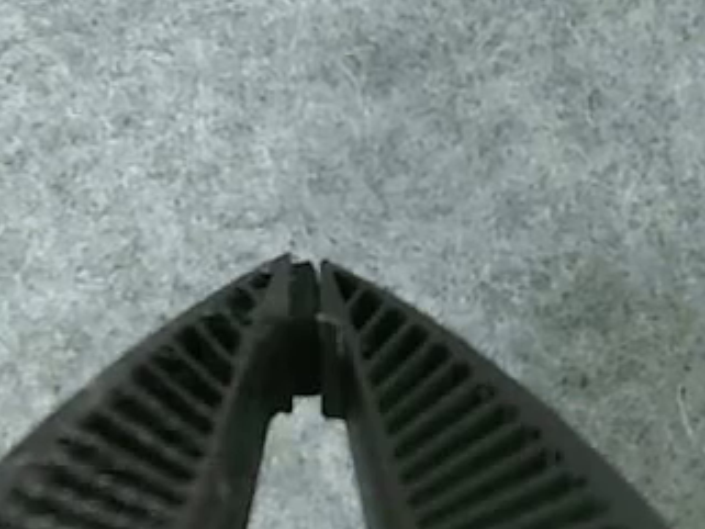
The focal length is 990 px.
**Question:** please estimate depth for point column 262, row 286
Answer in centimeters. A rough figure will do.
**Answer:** 13

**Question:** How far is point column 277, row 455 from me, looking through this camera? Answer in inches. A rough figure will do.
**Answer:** 6

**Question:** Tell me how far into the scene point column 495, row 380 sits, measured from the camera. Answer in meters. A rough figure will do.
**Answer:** 0.11

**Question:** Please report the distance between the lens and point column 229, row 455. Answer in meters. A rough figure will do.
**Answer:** 0.11

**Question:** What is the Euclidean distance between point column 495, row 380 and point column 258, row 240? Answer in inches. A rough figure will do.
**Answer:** 3

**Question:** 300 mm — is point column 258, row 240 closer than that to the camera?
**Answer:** yes

